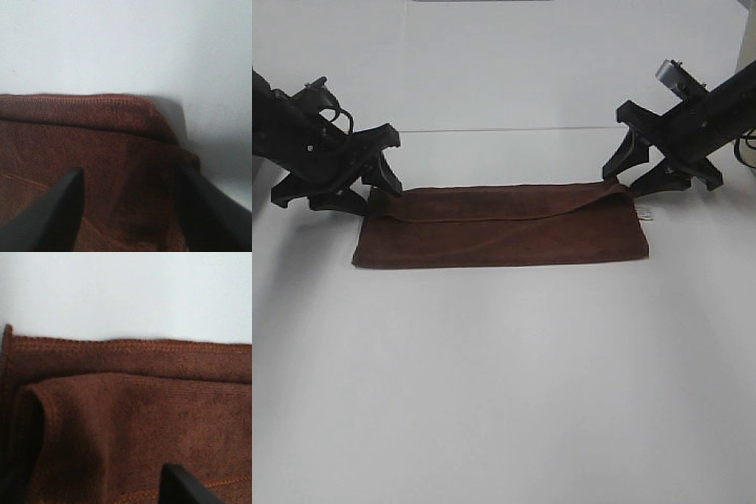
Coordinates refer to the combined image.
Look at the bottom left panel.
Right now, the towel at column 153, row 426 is 6.3 cm from the gripper tips.
